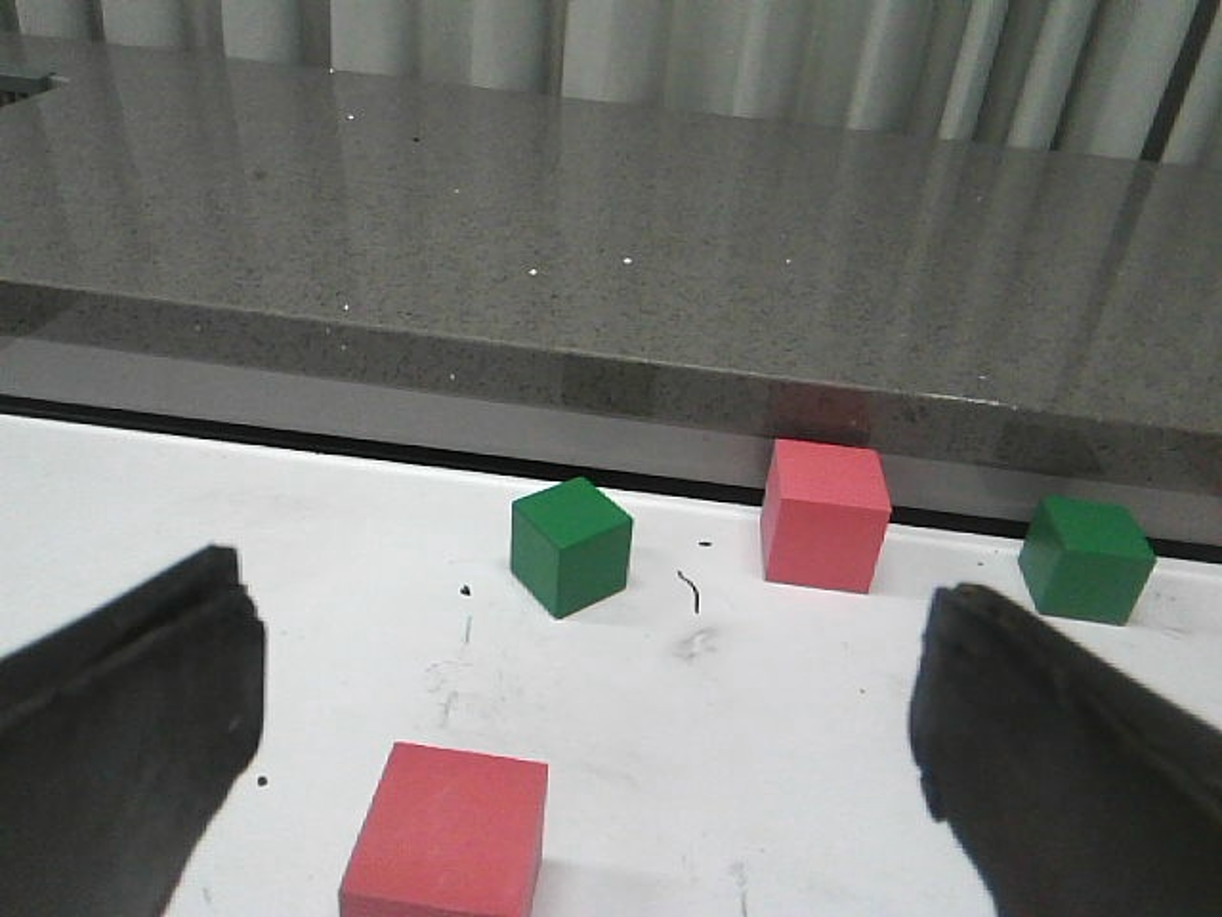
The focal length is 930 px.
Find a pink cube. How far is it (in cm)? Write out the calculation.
Pixel: (825, 516)
Endpoints: (816, 585), (835, 447)
Size in the image = sqrt((835 - 816)**2 + (585 - 447)**2) = 139 px
True size ~ 8.1 cm
Depth = focal length * true size / size in the image = 930 * 8.1 / 139 = 54.2 cm
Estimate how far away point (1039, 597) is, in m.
0.536
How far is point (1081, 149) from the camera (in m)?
1.112
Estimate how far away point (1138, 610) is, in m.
0.545
